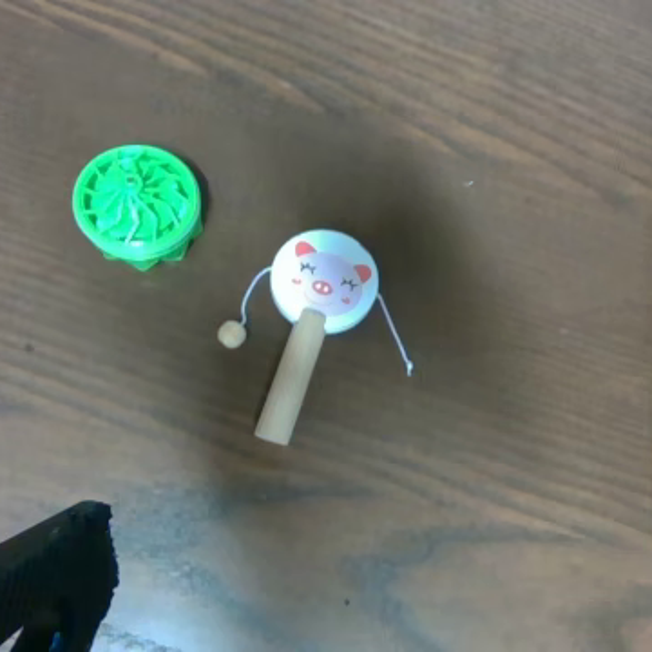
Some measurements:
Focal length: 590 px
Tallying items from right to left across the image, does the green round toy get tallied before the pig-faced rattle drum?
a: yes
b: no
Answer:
b
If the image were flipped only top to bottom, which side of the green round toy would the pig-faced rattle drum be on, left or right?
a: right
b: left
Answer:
a
